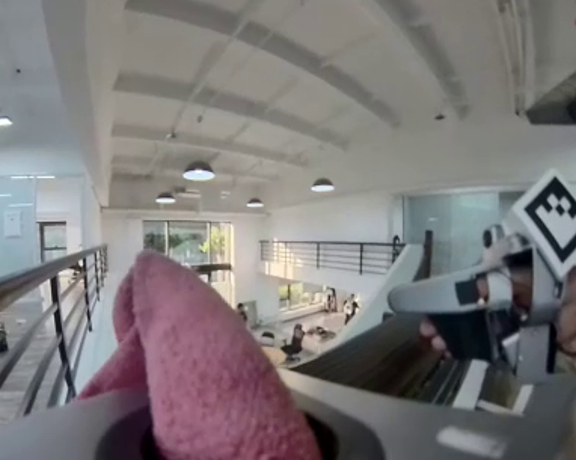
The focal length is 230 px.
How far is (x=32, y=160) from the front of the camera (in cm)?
248.0

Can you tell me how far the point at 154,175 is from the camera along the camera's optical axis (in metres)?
6.183

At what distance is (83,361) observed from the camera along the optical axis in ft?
3.513

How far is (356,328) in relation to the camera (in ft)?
9.972

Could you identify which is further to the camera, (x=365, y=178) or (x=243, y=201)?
(x=243, y=201)

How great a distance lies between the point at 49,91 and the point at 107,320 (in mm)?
3616

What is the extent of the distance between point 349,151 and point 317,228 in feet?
7.916

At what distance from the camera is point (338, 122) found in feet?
17.057

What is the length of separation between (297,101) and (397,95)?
187.9 cm

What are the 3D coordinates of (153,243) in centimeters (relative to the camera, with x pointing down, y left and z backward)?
(37.5, 435.0, -649.0)

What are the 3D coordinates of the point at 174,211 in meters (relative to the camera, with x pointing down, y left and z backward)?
(-0.651, 3.578, -6.622)

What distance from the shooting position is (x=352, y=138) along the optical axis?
19.789 ft

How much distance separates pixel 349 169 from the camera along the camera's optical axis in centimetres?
616.8

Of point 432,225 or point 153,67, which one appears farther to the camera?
point 432,225

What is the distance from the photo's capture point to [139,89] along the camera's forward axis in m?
2.761

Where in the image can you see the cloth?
[202, 386]

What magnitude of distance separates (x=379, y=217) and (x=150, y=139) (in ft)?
18.553

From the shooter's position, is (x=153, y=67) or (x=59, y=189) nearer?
(x=153, y=67)
